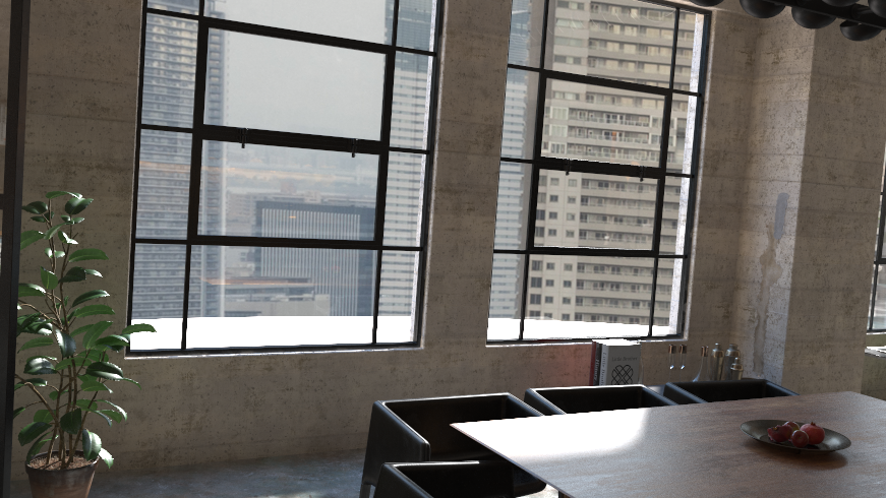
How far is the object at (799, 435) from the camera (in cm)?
369.4
